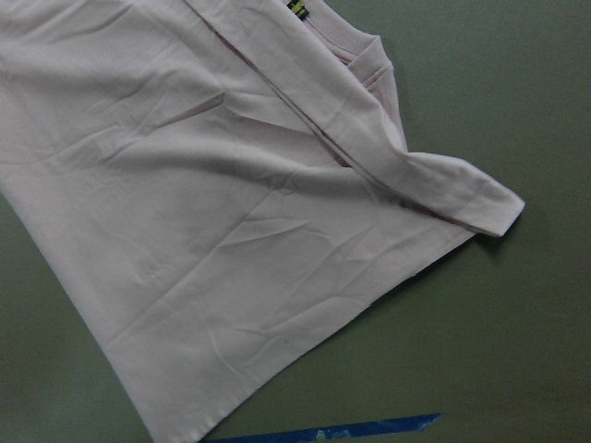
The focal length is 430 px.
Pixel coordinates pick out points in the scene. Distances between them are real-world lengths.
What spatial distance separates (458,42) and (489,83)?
0.111 feet

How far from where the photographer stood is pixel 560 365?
267mm

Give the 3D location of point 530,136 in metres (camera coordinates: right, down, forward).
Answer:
(0.147, -0.053, 0.268)

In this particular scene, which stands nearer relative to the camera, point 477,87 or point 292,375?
point 477,87

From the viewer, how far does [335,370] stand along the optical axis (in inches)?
12.34

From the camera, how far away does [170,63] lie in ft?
1.13

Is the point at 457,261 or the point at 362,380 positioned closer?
the point at 457,261

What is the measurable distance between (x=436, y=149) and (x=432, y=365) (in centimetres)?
14.7

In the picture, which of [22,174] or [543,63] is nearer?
[543,63]

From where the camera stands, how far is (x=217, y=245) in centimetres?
33.8

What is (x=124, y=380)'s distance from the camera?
0.37m

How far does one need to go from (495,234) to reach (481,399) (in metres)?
0.11

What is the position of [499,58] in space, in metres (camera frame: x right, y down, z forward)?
(0.129, -0.103, 0.271)

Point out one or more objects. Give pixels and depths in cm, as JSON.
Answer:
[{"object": "shirt", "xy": [232, 204], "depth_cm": 33.2}]

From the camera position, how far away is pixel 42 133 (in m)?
0.39

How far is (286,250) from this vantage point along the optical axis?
1.051 feet

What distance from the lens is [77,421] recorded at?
393 millimetres

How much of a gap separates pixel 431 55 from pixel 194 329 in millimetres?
272
